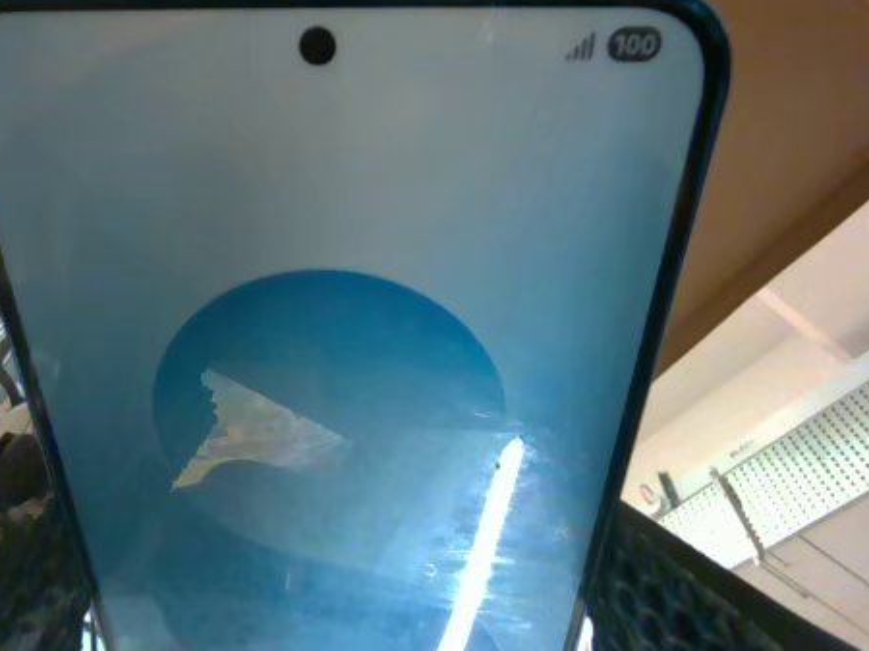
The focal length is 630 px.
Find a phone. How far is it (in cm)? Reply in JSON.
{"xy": [333, 190], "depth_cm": 6.7}
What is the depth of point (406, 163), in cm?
6.6
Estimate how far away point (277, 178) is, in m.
0.067
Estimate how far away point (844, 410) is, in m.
2.139
